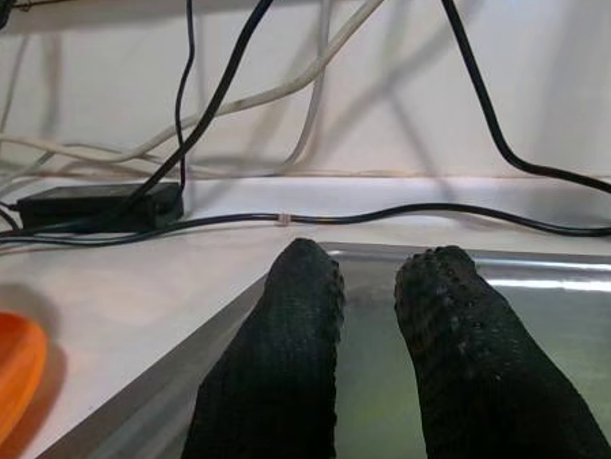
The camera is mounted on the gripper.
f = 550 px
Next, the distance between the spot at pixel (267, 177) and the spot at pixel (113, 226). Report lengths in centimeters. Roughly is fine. 14
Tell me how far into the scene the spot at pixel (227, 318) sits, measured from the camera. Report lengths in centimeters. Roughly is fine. 29
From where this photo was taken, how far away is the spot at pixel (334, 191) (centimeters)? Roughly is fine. 45
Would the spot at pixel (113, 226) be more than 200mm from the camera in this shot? yes
